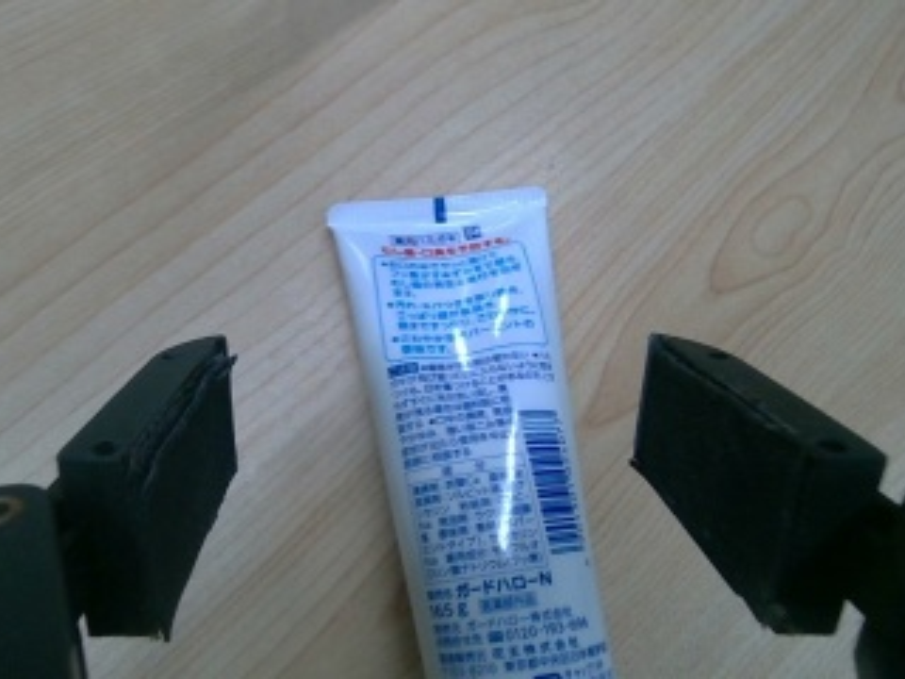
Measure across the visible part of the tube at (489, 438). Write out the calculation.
Actual size ≈ 4.5 cm
Opposite edges: (382, 454), (572, 427)
Size in pixels = √((572 - 382)² + (454 - 427)²) = 192 px
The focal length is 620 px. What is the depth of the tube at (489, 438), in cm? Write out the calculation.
Distance from the camera = focal length · actual size / size in pixels = 620 · 4.5 / 192 = 14.5 cm
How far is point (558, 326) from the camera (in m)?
0.160
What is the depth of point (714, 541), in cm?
8.3
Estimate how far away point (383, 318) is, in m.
0.154
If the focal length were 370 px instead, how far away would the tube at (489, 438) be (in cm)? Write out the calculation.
Distance from the camera = focal length · actual size / size in pixels = 370 · 4.5 / 192 = 8.7 cm
